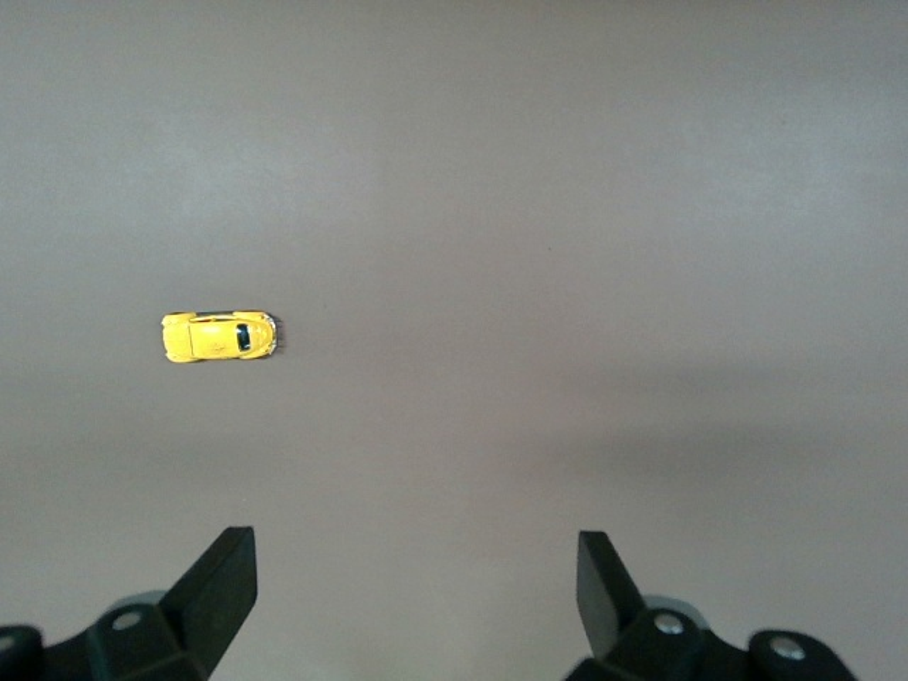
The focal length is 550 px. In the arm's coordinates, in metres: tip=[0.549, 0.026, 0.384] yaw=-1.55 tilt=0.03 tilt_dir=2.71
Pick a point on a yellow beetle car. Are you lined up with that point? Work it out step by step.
Yellow beetle car: pixel (244, 334)
Where the gripper would land: (448, 347)
Error right in the image ≈ -0.189 m
Error up in the image ≈ 0.019 m
Image right, in the arm's axes = (cos(yaw), sin(yaw)) = (cos(-1.55), sin(-1.55)) = (0.021, -1.000)
Image up, in the arm's axes = (-sin(yaw), cos(yaw)) = (1.000, 0.021)
Move = error right · image right + error up · image up = -0.189 · (0.021, -1.000) + 0.019 · (1.000, 0.021) = (0.015, 0.189) m
Goal = tip + move = (0.549, 0.026) + (0.015, 0.189) = (0.564, 0.215) m
Length of the move = √(0.015² + 0.189²) = 0.190 m
Lined up (within 0.02 m)? 0.190 ≥ 0.02, so no
